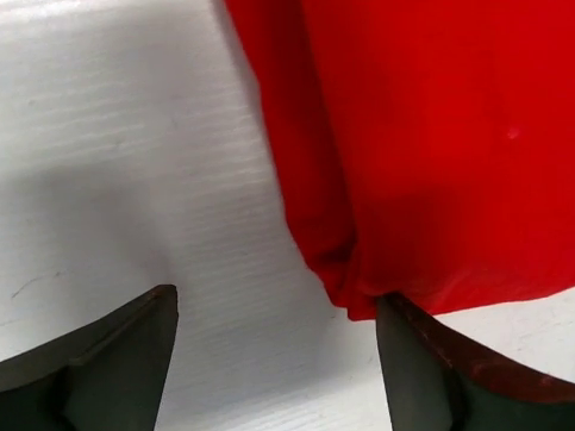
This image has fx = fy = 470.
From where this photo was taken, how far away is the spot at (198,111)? 13.3 cm
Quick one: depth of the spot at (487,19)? 11.6 cm
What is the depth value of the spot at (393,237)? 11.9 cm
